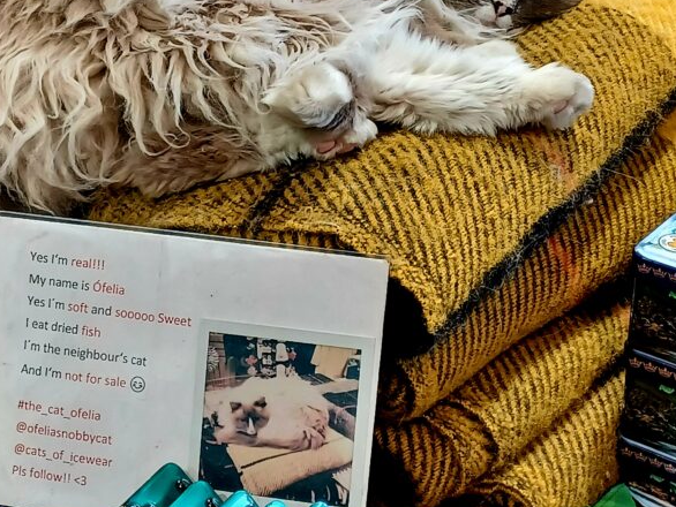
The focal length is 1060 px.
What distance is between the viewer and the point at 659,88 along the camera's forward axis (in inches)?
52.0

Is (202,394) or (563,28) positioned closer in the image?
(202,394)

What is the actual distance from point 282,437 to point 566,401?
36 cm

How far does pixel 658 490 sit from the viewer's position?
1192mm

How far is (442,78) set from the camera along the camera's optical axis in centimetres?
118

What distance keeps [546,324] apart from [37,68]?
0.67 m

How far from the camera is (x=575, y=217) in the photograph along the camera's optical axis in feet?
4.11

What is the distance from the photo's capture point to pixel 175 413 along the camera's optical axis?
1.08m

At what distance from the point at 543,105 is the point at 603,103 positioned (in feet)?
0.38

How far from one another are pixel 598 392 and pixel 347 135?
18.1 inches

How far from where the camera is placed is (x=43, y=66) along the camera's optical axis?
1.13 m

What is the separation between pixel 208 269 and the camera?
1.06m

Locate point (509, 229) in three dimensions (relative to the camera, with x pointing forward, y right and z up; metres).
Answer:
(1.12, 0.18, 0.02)

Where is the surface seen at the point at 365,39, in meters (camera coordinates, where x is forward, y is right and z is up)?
(1.20, 0.03, 0.24)

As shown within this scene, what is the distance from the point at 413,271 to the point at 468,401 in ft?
0.64

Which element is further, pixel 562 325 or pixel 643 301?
pixel 562 325

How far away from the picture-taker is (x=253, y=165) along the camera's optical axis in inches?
44.5

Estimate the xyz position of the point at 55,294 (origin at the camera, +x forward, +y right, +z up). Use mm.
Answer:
(1088, -292, -42)

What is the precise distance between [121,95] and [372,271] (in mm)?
337

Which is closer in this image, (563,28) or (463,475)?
(463,475)

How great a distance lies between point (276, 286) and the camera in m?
1.05
